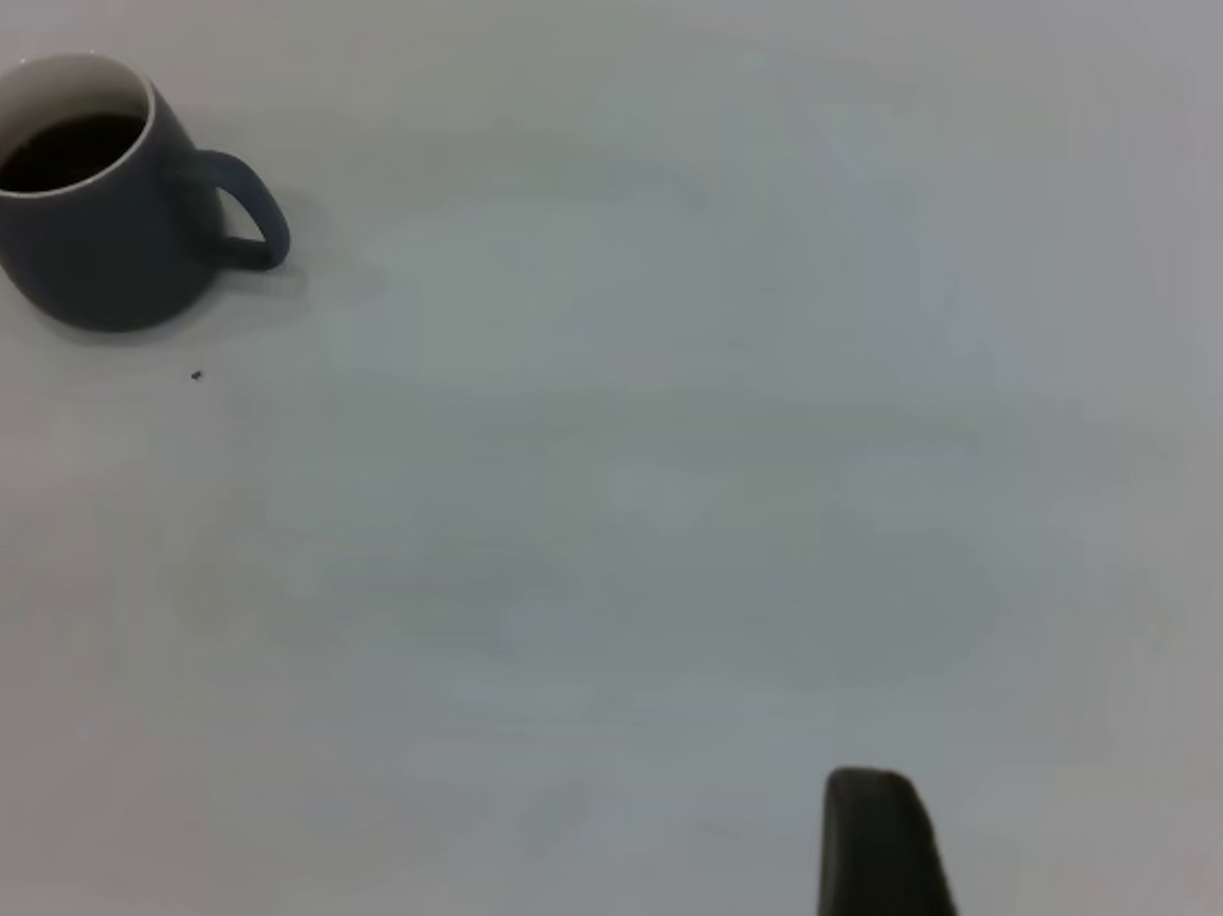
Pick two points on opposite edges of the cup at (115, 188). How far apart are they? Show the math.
Physical size ≈ 11.9 cm
Edge pixels: (50, 58), (178, 314)
Size in pixels = √((178 − 50)² + (314 − 58)²) = 286 px
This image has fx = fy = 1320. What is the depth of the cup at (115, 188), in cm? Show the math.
Distance = focal length × physical size / size in pixels = 1320 × 11.9 / 286 = 54.9 cm
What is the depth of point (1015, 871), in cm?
46.1
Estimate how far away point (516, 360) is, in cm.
57.0
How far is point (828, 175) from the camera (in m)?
0.62
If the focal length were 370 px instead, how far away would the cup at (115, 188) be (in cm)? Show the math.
Distance = focal length × physical size / size in pixels = 370 × 11.9 / 286 = 15.4 cm
